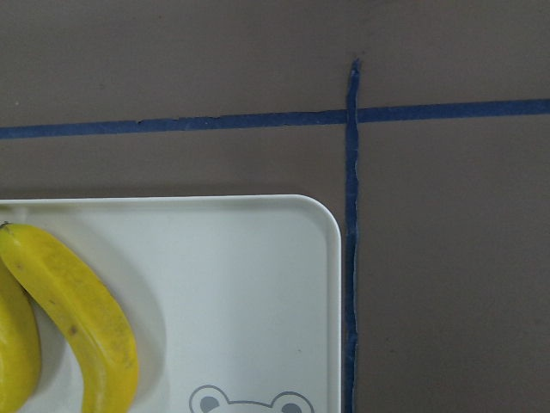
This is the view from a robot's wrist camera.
Along the camera's viewing axis, the point at (477,148) is 275 millimetres out.
From the viewpoint of this photo, the point at (124,62) is 314 millimetres away.
The distance between the camera and the point at (116,299) comes out to 336 millimetres.
Measured in 3D, the distance from the point at (42,296) to the point at (460,71) is 347 millimetres.
